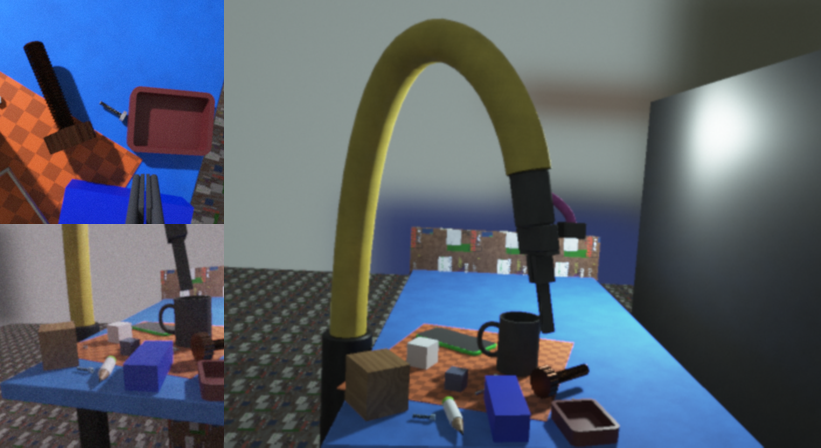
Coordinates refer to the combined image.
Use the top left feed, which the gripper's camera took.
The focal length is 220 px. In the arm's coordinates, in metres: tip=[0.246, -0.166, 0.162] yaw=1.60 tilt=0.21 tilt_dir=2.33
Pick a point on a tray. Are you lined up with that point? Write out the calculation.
Tray: at (170, 121)
Where the gripper would land: (128, 159)
Error right in the picture ≈ 0.048 m
Error up in the picture ≈ 0.044 m
Picture right, in the arm's axes = (cos(yaw), sin(yaw)) = (cos(1.60), sin(1.60)) = (-0.029, 1.000)
Picture up, in the arm's axes = (-sin(yaw), cos(yaw)) = (-1.000, -0.029)
Move = error right * picture right + error up * picture up = 0.048 * (-0.029, 1.000) + 0.044 * (-1.000, -0.029) = (-0.045, 0.047) m
Goal = tip + move = (0.246, -0.166) + (-0.045, 0.047) = (0.201, -0.119) m
Length of the move = sqrt((-0.045)^2 + 0.047^2) = 0.065 m
Lined up (within 0.02 m)? 0.065 >= 0.02, so no
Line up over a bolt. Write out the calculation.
Bolt: at (114, 110)
Where the gripper would land: (128, 159)
Error right in the picture ≈ -0.016 m
Error up in the picture ≈ 0.055 m
Picture right, in the arm's axes = (cos(yaw), sin(yaw)) = (cos(1.60), sin(1.60)) = (-0.029, 1.000)
Picture up, in the arm's axes = (-sin(yaw), cos(yaw)) = (-1.000, -0.029)
Move = error right * picture right + error up * picture up = -0.016 * (-0.029, 1.000) + 0.055 * (-1.000, -0.029) = (-0.055, -0.018) m
Goal = tip + move = (0.246, -0.166) + (-0.055, -0.018) = (0.191, -0.184) m
Length of the move = sqrt((-0.055)^2 + (-0.018)^2) = 0.058 m
Lined up before the move (within 0.02 m)? 0.058 >= 0.02, so no
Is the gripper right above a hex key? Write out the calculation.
Hex key: at (22, 190)
Where the gripper would land: (128, 159)
Error right in the picture ≈ -0.114 m
Error up in the picture ≈ -0.031 m
Picture right, in the arm's axes = (cos(yaw), sin(yaw)) = (cos(1.60), sin(1.60)) = (-0.029, 1.000)
Picture up, in the arm's axes = (-sin(yaw), cos(yaw)) = (-1.000, -0.029)
Move = error right * picture right + error up * picture up = -0.114 * (-0.029, 1.000) + (-0.031) * (-1.000, -0.029) = (0.034, -0.113) m
Goal = tip + move = (0.246, -0.166) + (0.034, -0.113) = (0.280, -0.279) m
Length of the move = sqrt(0.034^2 + (-0.113)^2) = 0.118 m
Lined up (within 0.02 m)? 0.118 >= 0.02, so no
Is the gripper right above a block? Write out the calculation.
Block: at (108, 214)
Where the gripper would land: (128, 159)
Error right in the picture ≈ -0.022 m
Error up in the picture ≈ -0.048 m
Picture right, in the arm's axes = (cos(yaw), sin(yaw)) = (cos(1.60), sin(1.60)) = (-0.029, 1.000)
Picture up, in the arm's axes = (-sin(yaw), cos(yaw)) = (-1.000, -0.029)
Move = error right * picture right + error up * picture up = -0.022 * (-0.029, 1.000) + (-0.048) * (-1.000, -0.029) = (0.049, -0.021) m
Goal = tip + move = (0.246, -0.166) + (0.049, -0.021) = (0.295, -0.187) m
Length of the move = sqrt(0.049^2 + (-0.021)^2) = 0.053 m
Lined up (within 0.02 m)? 0.053 >= 0.02, so no
